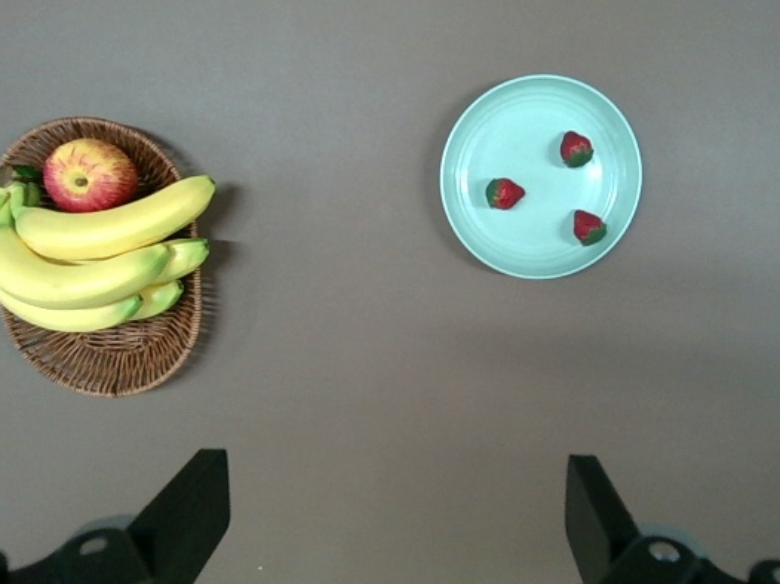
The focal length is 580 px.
So which one is bigger in real life, the pale mint-green plate at (507, 137) or the red-yellow apple?
(a) the red-yellow apple (b) the pale mint-green plate
b
Pick the strawberry at (504, 193) as your reference: is the brown wicker basket at (128, 359) to the left or to the right in the frame?
(a) right (b) left
b
In this image, would the strawberry at (504, 193) be right or left of the red-yellow apple?
(a) left (b) right
b
relative to the pale mint-green plate at (507, 137), is the brown wicker basket at (128, 359) down or up in the photo
(a) up (b) down
b
Going by the photo, to move the brown wicker basket at (128, 359) to where the pale mint-green plate at (507, 137) is, would you go right or left?
(a) right (b) left
a
Which direction in the image, down or up, should the strawberry at (504, 193) be moved toward the brown wicker basket at (128, 359)?
(a) down (b) up
a
